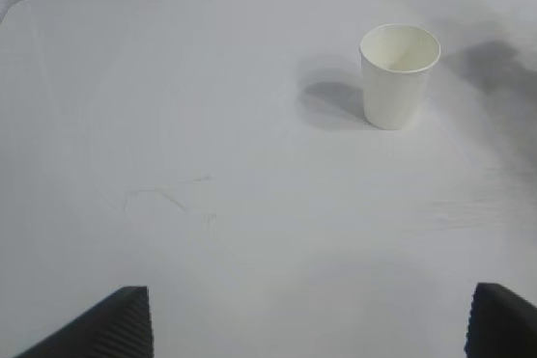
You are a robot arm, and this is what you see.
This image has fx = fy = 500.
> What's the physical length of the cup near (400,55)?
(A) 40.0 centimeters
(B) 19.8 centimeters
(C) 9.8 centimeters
C
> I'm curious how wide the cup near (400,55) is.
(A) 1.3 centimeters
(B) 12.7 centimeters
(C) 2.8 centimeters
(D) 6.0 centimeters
D
